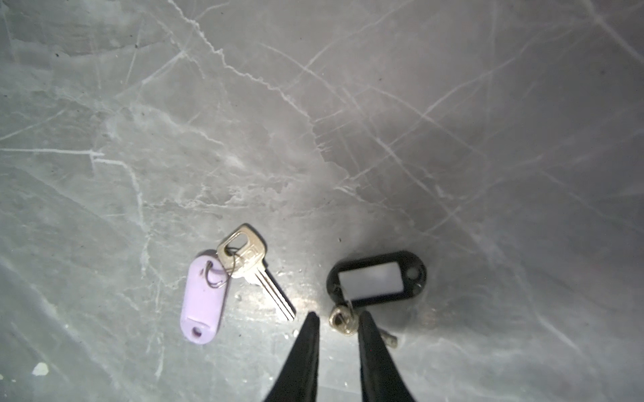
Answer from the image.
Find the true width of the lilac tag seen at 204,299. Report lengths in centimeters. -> 2.3cm
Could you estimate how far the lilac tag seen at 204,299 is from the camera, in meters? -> 0.122m
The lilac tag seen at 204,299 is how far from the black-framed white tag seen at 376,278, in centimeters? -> 9.3cm
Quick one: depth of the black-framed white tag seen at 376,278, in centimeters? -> 10.9cm
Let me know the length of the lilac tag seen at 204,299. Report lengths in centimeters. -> 5.0cm
